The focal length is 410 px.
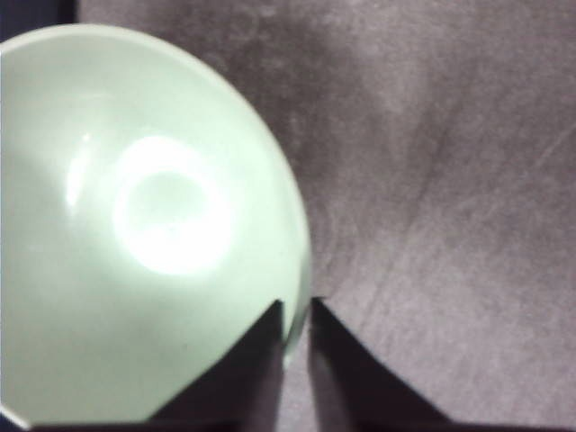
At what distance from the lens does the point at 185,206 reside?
0.168 m

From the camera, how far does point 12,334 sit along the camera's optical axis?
148 millimetres

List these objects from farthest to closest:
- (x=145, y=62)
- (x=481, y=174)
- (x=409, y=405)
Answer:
(x=481, y=174) → (x=145, y=62) → (x=409, y=405)

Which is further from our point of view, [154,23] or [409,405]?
[154,23]

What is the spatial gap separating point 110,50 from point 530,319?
0.169m

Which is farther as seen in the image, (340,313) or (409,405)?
(340,313)

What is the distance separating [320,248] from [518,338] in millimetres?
81

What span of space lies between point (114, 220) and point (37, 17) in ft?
0.318

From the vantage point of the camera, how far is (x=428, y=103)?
149mm

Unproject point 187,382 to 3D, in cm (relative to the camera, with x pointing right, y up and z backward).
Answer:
(-4.0, -6.2, -15.1)

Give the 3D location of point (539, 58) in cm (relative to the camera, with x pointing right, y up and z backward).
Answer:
(8.3, 5.3, -13.9)

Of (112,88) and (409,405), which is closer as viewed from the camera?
(409,405)

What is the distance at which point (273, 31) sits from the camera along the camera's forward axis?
16.0cm

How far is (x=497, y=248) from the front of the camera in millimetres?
150

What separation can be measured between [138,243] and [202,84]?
0.267 ft

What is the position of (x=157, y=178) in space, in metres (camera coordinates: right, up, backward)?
(-0.056, 0.015, -0.166)

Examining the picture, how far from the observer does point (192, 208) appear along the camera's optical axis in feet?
0.548

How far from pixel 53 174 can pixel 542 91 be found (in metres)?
0.181

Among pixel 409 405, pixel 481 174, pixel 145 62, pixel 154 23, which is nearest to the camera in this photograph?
pixel 409 405

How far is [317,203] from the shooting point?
16.4 cm

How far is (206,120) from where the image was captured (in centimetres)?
14.2

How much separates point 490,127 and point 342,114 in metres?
0.053

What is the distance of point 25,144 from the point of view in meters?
0.147
